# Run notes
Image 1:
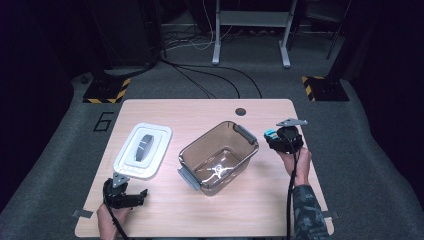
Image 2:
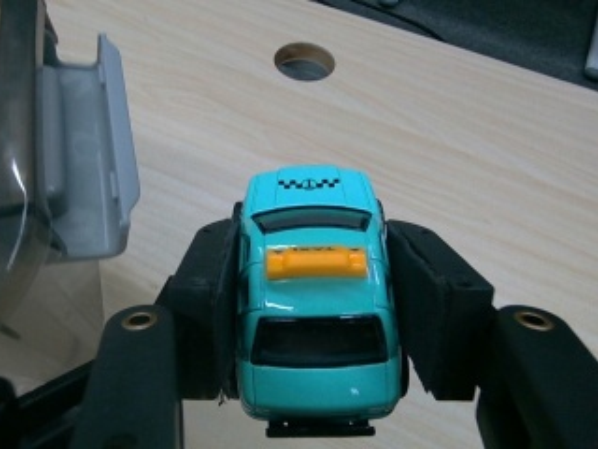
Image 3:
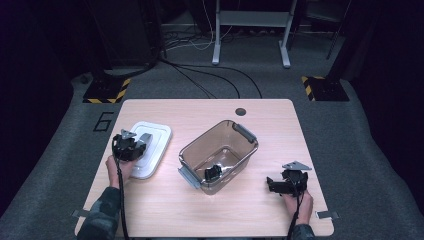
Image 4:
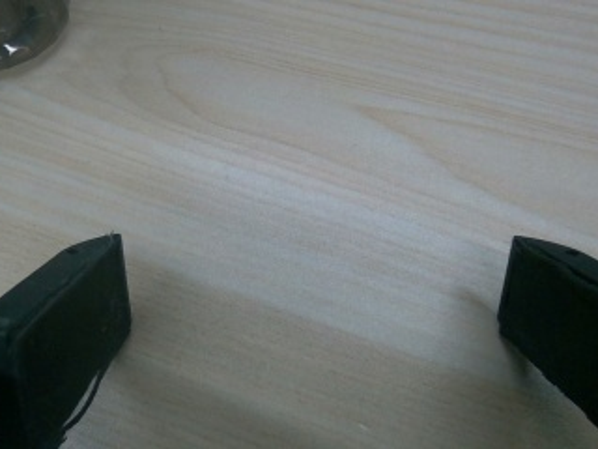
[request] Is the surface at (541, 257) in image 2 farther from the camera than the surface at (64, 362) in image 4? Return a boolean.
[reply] true
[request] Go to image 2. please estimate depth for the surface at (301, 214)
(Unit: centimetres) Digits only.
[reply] 8.6
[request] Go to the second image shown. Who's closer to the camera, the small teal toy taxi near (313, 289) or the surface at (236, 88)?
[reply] small teal toy taxi near (313, 289)
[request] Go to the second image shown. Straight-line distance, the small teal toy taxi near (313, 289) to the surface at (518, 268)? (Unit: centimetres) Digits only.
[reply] 21.6
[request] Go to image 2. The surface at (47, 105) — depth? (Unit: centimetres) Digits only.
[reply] 13.0
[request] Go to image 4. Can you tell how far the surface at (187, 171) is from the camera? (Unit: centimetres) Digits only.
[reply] 11.8
